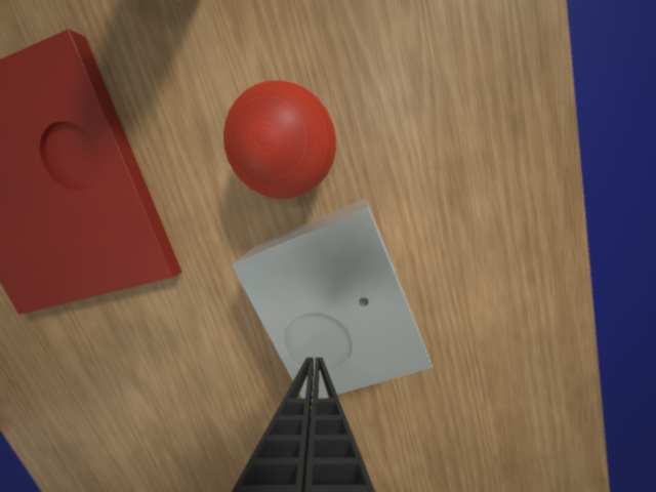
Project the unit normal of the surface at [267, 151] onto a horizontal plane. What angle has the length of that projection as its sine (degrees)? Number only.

9

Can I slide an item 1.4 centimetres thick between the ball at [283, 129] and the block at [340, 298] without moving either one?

Yes.

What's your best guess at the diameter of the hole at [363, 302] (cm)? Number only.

0.6

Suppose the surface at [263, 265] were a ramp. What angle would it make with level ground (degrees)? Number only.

0

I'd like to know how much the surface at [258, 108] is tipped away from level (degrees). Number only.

25

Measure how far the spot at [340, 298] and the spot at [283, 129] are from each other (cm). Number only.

9.9

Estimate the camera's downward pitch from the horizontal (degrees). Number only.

74

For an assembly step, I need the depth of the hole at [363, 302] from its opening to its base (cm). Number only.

0.7

